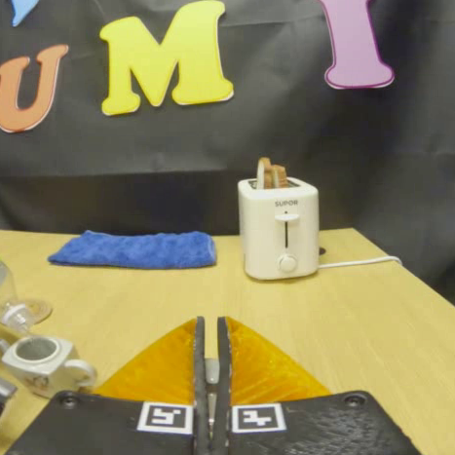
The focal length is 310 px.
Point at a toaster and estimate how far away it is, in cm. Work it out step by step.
Location: (279, 212)
Edges: (240, 230), (319, 226)
Size in pixels = √((319 - 240)² + (230 - 226)²) = 79 px
True size ≈ 12.8 cm
Distance from the camera = focal length × true size / size in pixels = 310 × 12.8 / 79 = 50.2 cm
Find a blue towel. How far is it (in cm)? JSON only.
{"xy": [154, 251], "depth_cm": 62.2}
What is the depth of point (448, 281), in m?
0.565
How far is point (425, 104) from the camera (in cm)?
55.5
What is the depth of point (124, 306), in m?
0.418
